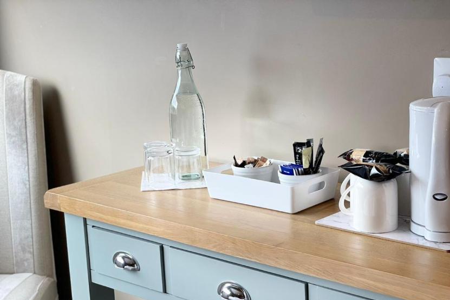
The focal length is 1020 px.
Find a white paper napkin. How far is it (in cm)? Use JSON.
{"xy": [171, 184], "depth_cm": 208.5}
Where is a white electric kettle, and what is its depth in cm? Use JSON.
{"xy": [446, 166], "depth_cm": 163.8}
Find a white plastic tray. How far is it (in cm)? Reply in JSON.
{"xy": [271, 188], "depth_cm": 189.5}
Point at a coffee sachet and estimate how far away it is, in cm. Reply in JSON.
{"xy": [375, 170], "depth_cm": 171.5}
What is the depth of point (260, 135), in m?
2.212
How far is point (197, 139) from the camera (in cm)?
218.2
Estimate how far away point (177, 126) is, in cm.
218.6
